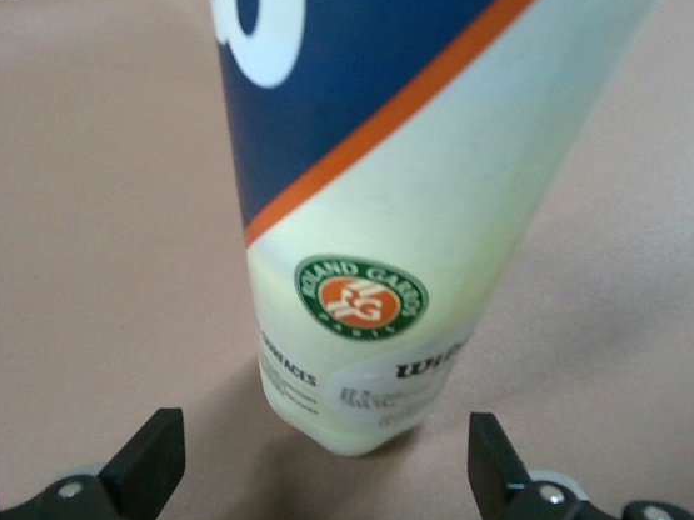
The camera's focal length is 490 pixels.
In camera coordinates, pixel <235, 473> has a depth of 190 mm.
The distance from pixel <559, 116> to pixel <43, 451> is 213 mm.
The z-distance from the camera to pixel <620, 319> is 246 mm.
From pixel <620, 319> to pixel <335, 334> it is 191 mm.
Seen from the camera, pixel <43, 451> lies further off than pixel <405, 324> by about 74 mm.
